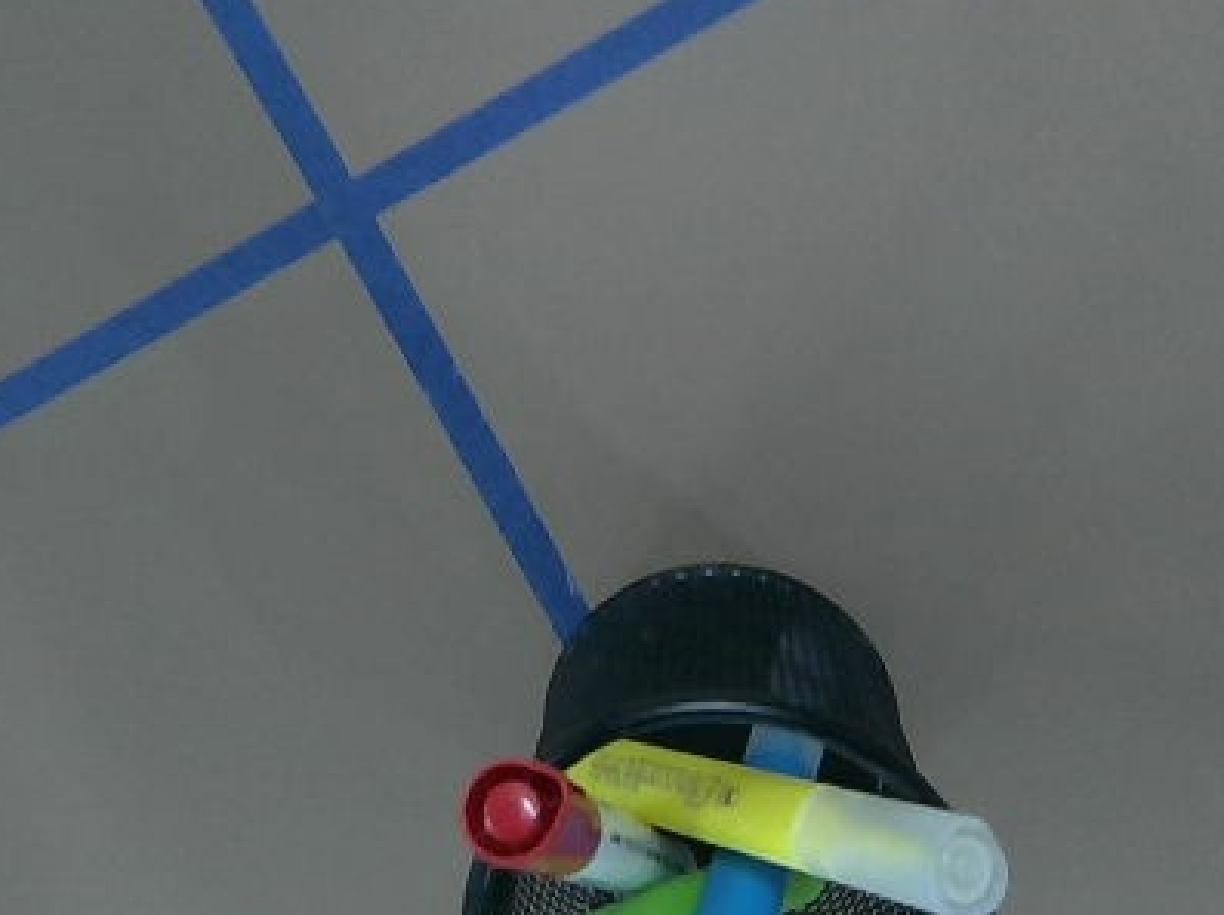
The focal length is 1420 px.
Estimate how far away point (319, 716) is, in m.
0.34
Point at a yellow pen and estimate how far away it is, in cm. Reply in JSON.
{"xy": [926, 858], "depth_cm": 21.2}
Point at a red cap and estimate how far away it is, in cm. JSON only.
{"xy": [528, 817], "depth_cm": 20.1}
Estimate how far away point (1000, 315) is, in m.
0.31
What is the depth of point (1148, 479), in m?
0.31
